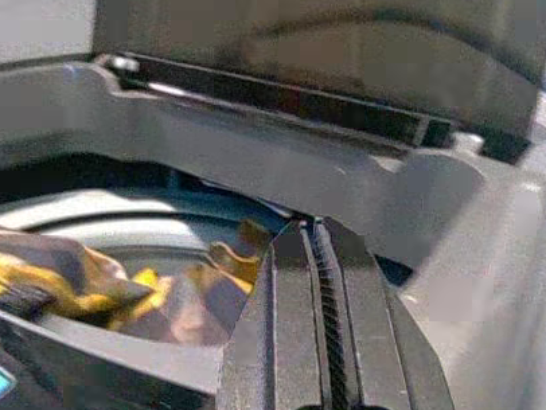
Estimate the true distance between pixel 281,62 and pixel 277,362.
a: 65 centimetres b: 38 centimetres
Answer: b: 38 centimetres
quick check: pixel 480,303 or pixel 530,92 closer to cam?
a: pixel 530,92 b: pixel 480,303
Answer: b: pixel 480,303
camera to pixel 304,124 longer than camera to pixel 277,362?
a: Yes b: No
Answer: a: Yes
